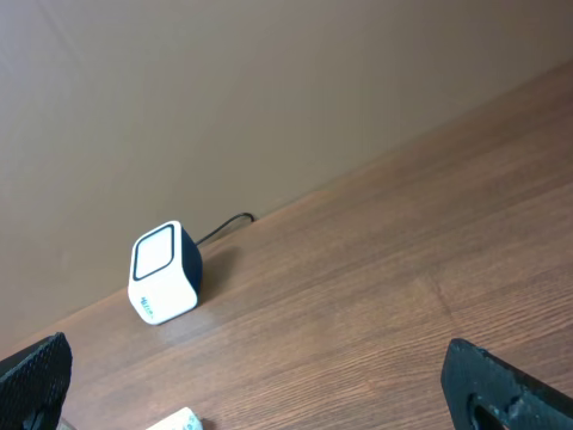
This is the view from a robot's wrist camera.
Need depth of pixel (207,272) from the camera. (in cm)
Somewhere near 57.5cm.
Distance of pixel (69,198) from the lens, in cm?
Close to 61.0cm.
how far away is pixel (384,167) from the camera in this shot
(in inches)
Pixel (384,167) sits about 22.3in away.
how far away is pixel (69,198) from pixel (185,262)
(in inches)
Looks like 10.2in.
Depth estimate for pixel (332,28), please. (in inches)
It's about 20.5in away.
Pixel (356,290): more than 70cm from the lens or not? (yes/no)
no
